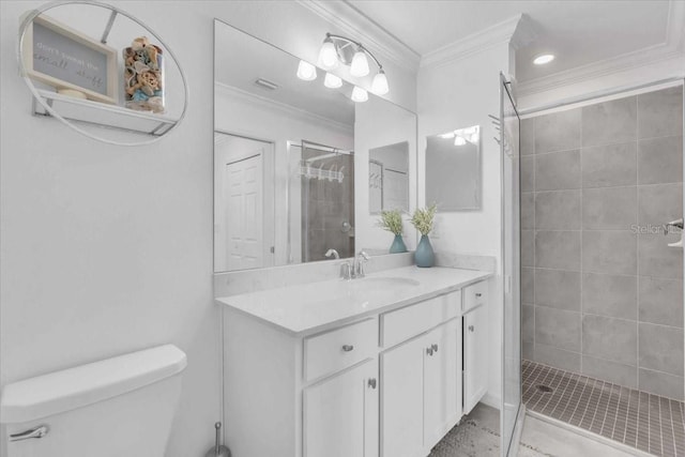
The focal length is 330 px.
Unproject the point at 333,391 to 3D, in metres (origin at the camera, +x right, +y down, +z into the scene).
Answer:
(-0.03, 0.56, 1.13)

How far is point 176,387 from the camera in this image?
110 centimetres

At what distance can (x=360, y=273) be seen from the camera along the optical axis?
197 cm

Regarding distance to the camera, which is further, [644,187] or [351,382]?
[644,187]

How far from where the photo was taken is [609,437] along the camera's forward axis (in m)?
1.85

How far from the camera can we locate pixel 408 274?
2.12m

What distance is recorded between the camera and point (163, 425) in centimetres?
107

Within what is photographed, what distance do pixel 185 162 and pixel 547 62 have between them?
2674 millimetres

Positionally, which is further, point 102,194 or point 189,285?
point 189,285

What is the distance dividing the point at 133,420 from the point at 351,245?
1372 millimetres

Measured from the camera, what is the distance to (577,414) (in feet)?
6.80

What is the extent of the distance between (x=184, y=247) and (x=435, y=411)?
1.37 m

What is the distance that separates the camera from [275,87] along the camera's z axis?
5.45 ft

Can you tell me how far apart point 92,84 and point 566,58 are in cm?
293

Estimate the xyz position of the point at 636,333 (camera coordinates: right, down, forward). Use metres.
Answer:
(2.11, 0.75, 2.38)

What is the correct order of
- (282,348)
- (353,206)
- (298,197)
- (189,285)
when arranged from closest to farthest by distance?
(282,348)
(189,285)
(298,197)
(353,206)

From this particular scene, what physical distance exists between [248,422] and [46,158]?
113cm

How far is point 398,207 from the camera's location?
8.02 feet

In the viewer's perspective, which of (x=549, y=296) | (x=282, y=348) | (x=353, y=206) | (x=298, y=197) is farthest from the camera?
(x=549, y=296)

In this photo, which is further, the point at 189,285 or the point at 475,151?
the point at 475,151

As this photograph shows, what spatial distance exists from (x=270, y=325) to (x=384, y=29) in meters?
1.91

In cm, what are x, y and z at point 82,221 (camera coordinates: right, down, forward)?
(-85, -2, 108)

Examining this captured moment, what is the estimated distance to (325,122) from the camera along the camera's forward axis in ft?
6.31
